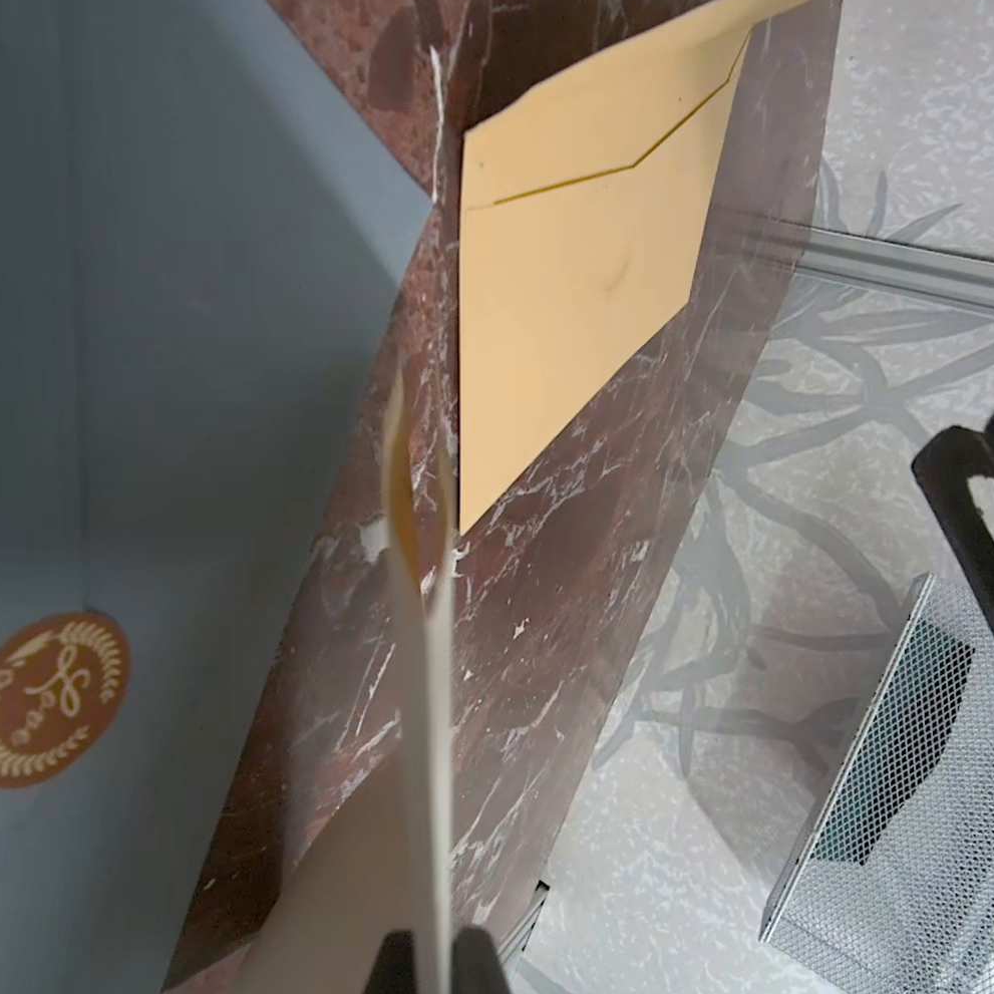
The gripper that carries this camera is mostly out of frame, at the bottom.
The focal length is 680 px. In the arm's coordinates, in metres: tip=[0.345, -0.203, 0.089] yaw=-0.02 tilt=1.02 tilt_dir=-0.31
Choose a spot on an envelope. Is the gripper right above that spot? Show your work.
Envelope: pixel (594, 166)
Where the gripper would land: (101, 723)
Error right in the picture ≈ 0.198 m
Error up in the picture ≈ 0.053 m
Picture right, in the arm's axes = (cos(yaw), sin(yaw)) = (cos(-0.02), sin(-0.02)) = (1.000, -0.020)
Picture up, in the arm's axes = (-sin(yaw), cos(yaw)) = (0.020, 1.000)
Move = error right * picture right + error up * picture up = 0.198 * (1.000, -0.020) + 0.053 * (0.020, 1.000) = (0.199, 0.049) m
New position = tip + move = (0.345, -0.203) + (0.199, 0.049) = (0.544, -0.154) m
Length of the move = sqrt(0.199^2 + 0.049^2) = 0.205 m
Lined up (within 0.02 m)? 0.205 >= 0.02, so no
